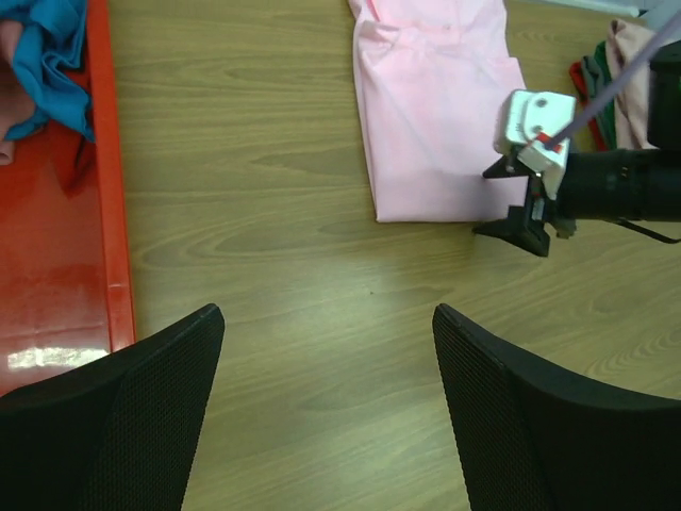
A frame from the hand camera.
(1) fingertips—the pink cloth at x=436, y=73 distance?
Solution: 0.409 m
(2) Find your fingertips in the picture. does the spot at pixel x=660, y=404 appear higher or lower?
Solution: lower
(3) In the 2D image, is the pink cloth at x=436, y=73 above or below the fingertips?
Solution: above
